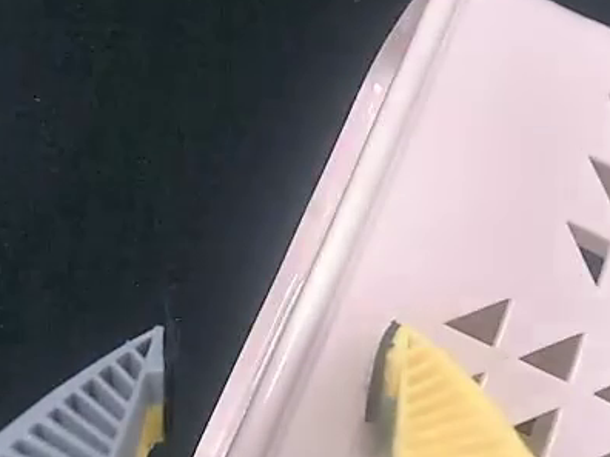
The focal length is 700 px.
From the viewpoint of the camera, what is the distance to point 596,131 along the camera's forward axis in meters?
0.17

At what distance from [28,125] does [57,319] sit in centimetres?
5.4

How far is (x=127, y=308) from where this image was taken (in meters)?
0.18

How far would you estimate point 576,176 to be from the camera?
16.0cm

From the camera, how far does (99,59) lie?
0.20m

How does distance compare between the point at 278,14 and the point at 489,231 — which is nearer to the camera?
the point at 489,231

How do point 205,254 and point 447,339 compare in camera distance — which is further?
point 205,254

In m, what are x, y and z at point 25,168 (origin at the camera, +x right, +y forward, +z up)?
(-0.075, 0.184, 0.016)

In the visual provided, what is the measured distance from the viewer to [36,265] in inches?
7.09

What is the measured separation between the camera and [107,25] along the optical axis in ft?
0.65

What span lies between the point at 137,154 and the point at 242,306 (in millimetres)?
51

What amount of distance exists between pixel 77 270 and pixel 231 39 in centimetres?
7.9

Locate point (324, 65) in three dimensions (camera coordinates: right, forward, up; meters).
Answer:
(0.005, 0.206, 0.047)

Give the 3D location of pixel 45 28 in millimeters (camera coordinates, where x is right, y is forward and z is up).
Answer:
(-73, 194, 57)

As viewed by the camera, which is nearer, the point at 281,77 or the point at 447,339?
the point at 447,339

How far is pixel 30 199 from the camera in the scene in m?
0.18

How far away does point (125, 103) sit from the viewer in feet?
0.63

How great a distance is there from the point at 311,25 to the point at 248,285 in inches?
3.11

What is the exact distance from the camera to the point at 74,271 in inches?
7.12

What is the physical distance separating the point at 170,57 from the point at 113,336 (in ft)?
0.26

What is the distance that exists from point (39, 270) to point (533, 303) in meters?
0.12
